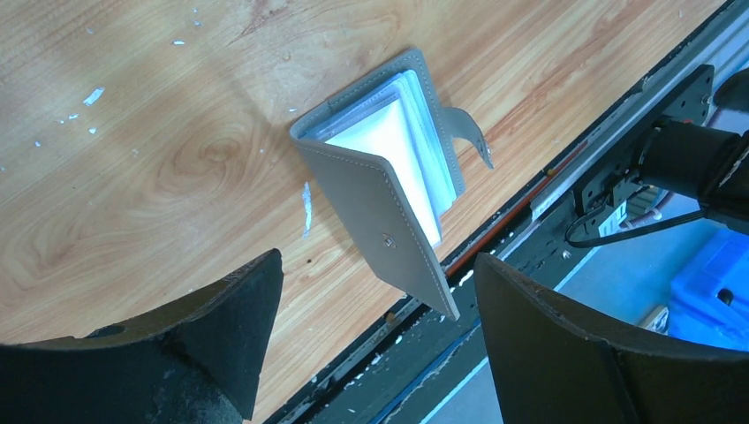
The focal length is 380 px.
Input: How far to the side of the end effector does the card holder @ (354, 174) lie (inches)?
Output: 0.4 in left.
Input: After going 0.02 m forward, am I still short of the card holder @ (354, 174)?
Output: Yes.
